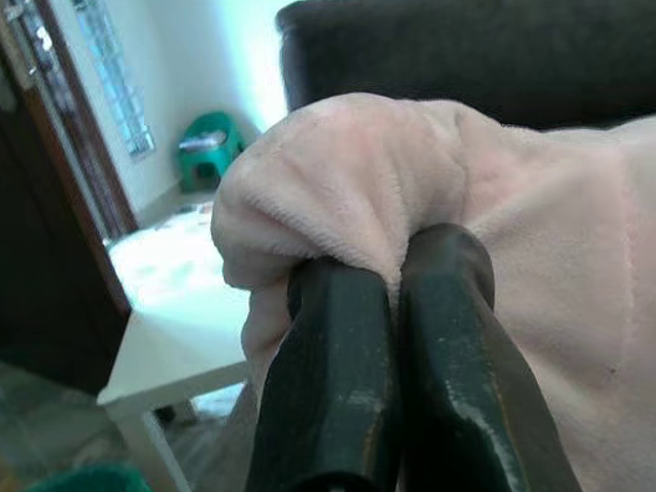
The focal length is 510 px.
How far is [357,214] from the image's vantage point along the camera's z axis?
0.081 metres

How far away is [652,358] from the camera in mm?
100

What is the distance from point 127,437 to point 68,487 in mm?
113

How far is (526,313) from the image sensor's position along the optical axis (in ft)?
0.344

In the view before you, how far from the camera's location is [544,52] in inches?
22.54

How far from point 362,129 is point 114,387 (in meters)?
0.978

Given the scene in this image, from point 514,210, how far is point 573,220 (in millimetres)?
14

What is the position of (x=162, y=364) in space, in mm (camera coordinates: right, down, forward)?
(-313, 222, 968)

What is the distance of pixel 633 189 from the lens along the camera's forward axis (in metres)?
0.114

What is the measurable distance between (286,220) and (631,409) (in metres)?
0.077

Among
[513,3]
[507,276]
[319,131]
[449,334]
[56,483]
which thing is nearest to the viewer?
[449,334]

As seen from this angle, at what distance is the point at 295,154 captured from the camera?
86 mm

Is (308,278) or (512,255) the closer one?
(308,278)

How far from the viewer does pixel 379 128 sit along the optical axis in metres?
0.092

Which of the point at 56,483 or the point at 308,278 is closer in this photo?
the point at 308,278

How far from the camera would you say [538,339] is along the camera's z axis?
0.103 meters

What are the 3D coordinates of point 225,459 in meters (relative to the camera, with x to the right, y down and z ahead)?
(-0.091, 0.190, 0.460)

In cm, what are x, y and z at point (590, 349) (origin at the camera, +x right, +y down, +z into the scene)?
(5.4, 2.1, 10.2)

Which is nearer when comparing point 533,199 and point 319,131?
point 319,131

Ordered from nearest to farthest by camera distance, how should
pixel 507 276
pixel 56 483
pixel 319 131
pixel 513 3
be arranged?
1. pixel 319 131
2. pixel 507 276
3. pixel 513 3
4. pixel 56 483

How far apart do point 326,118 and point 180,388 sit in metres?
0.920

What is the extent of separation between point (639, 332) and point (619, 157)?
0.144ft

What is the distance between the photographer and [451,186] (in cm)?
10.3
